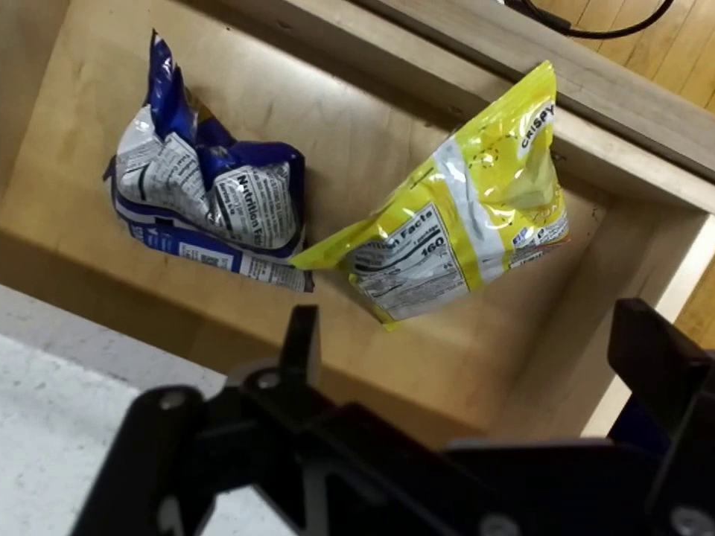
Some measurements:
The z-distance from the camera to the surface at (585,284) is 0.33 m.
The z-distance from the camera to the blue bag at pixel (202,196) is 0.25 m.
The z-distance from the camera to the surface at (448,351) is 0.36 m.
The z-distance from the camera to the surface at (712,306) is 1.09 m.
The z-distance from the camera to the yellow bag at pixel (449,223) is 0.23 m.
